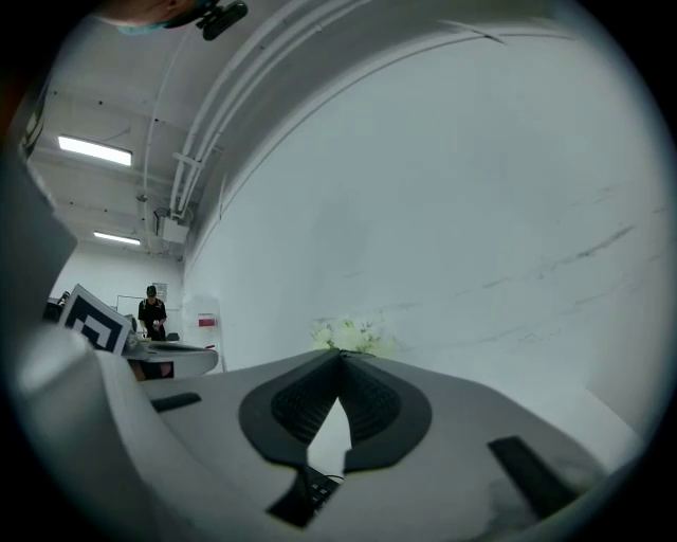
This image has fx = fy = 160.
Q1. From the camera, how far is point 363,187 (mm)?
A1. Point 363,187 appears at a camera distance of 521 mm.

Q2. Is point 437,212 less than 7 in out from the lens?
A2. no

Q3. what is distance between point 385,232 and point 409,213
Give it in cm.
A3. Point 409,213 lies at a distance from point 385,232 of about 8.9 cm.

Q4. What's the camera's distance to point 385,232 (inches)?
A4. Point 385,232 has a depth from the camera of 17.9 in.

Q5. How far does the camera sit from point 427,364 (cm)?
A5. The camera sees point 427,364 at a depth of 33.2 cm.

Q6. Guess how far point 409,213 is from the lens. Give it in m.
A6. Relative to the camera, point 409,213 sits at a depth of 0.420 m.

